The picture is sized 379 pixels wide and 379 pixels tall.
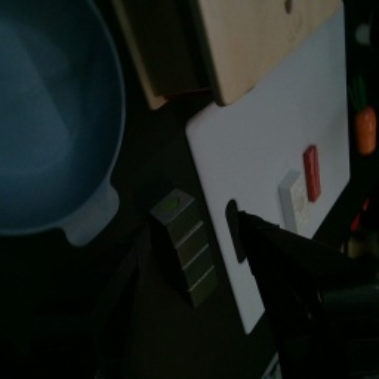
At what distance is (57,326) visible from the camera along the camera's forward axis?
0.226 ft

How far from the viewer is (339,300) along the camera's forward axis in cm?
7.2

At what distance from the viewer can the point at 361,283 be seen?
0.239ft

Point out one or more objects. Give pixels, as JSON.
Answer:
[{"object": "dark ridged block", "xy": [186, 239]}]

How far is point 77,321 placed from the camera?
0.227ft

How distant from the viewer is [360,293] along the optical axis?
7.2cm

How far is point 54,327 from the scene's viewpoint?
0.226 ft

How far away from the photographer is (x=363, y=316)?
7.2 centimetres
